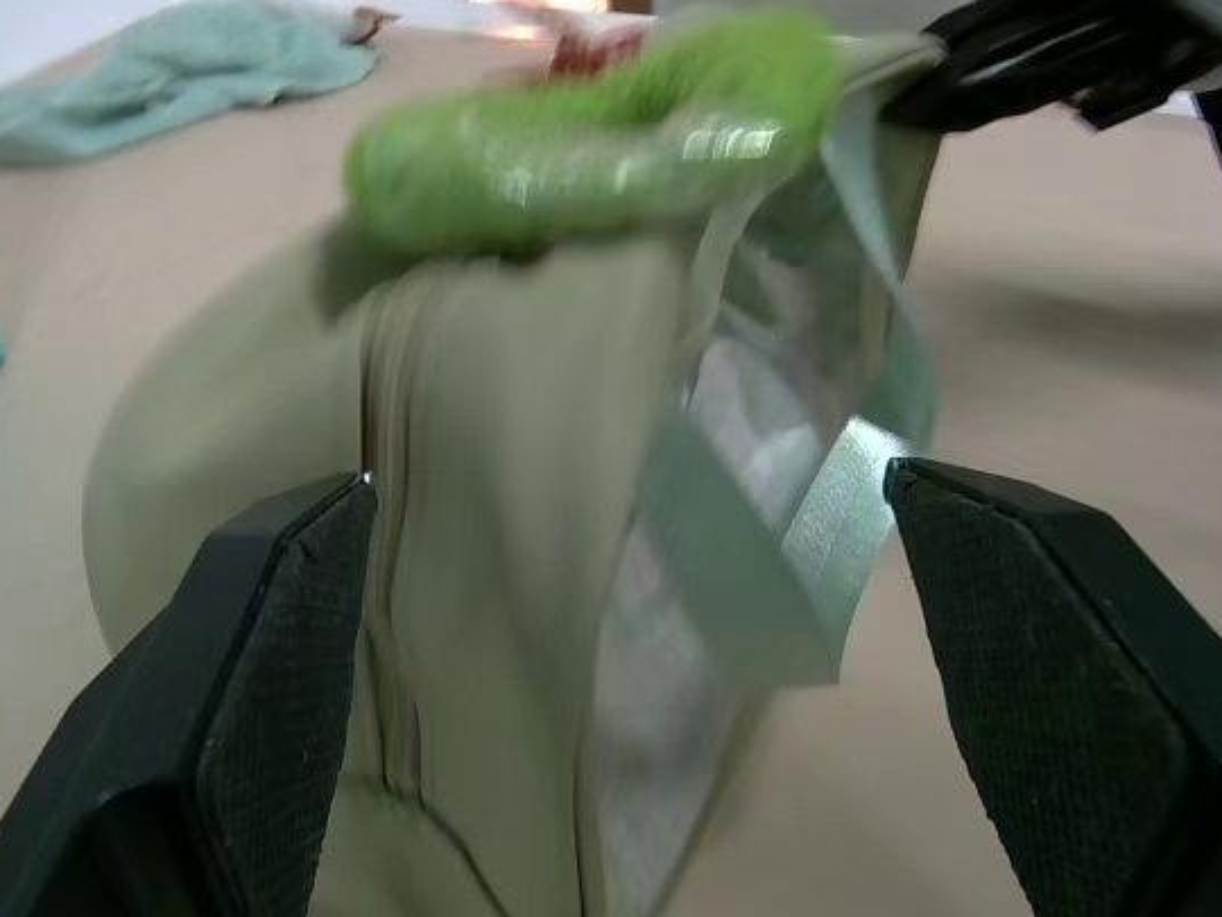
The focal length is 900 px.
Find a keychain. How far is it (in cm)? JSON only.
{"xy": [587, 125], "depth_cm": 13.1}
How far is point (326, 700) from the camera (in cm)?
8.2
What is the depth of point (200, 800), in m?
0.058
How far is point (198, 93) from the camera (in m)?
0.575
